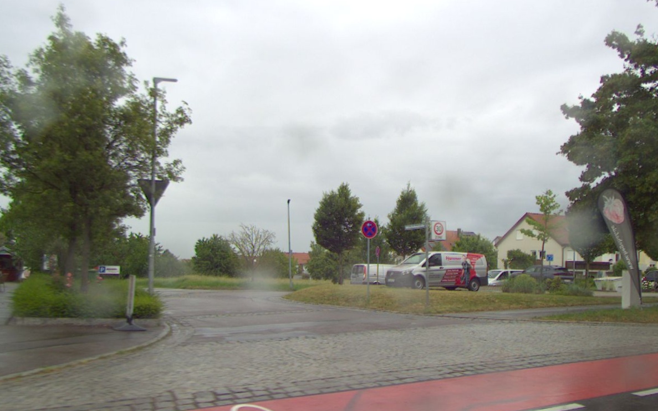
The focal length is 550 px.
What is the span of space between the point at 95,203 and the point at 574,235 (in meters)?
33.5

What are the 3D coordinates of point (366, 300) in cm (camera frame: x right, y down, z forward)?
(124, 310, 1823)

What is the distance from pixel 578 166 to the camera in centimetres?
1865

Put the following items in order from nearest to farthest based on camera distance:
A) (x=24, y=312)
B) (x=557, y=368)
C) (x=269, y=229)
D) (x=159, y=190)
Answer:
(x=557, y=368)
(x=24, y=312)
(x=159, y=190)
(x=269, y=229)

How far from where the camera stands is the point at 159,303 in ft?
42.6

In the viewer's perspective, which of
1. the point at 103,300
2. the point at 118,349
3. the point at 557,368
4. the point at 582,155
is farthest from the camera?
the point at 582,155

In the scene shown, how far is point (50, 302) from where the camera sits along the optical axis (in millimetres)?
11779

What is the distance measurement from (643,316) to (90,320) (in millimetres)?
13184

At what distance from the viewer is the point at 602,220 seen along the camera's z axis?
15.8m

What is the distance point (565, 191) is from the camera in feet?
57.8

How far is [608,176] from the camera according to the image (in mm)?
16067

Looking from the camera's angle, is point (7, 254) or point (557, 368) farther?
point (7, 254)

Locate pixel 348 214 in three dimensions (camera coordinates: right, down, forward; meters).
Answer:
(1.04, 0.47, 29.14)

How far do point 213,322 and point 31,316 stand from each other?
3929 millimetres

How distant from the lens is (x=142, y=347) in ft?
28.7

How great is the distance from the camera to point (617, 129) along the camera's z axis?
16447 mm

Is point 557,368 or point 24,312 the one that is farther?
point 24,312

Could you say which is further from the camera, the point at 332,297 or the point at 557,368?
the point at 332,297

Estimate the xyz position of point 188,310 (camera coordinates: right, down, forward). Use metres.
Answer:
(-4.14, 2.97, 15.77)

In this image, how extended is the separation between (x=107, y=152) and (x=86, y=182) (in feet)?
6.27

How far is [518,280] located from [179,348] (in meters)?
17.3

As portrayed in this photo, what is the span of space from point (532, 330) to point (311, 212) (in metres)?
19.2

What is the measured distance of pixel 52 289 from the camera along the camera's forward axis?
14.2 metres
